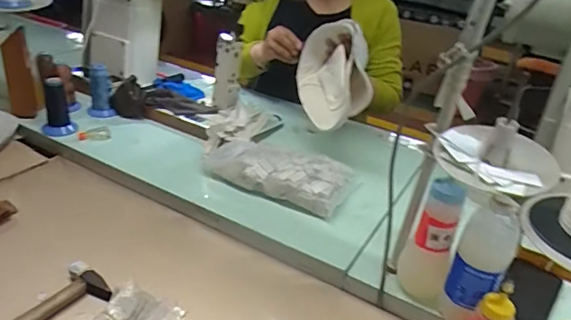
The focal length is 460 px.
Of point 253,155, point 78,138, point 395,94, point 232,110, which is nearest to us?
point 253,155

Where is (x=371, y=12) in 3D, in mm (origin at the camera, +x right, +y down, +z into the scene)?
(205, -354, 1106)

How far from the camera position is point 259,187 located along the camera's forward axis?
810mm

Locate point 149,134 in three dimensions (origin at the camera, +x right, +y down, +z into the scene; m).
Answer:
(-0.299, -0.055, 1.015)

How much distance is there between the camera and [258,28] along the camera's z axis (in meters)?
1.278

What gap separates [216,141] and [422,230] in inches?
18.10

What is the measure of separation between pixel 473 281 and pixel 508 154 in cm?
18.0

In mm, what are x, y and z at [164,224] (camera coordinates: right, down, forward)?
(-213, 113, 810)

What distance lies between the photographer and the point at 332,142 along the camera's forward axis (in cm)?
111.1

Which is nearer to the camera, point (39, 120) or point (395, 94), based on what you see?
point (39, 120)

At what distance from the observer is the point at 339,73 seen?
933 mm

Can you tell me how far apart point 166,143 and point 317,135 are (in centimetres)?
35.0

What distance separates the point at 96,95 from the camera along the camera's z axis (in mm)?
1095

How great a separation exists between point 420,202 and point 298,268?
0.691ft

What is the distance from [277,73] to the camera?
1.233 metres

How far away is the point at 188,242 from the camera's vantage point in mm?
763

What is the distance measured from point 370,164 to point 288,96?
1.160 feet

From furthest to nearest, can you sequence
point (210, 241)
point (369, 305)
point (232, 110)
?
1. point (232, 110)
2. point (210, 241)
3. point (369, 305)

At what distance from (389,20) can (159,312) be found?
856 millimetres

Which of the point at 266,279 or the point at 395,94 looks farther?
the point at 395,94

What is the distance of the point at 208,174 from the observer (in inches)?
33.98

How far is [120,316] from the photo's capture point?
0.576 metres

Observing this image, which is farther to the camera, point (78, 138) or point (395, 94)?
point (395, 94)
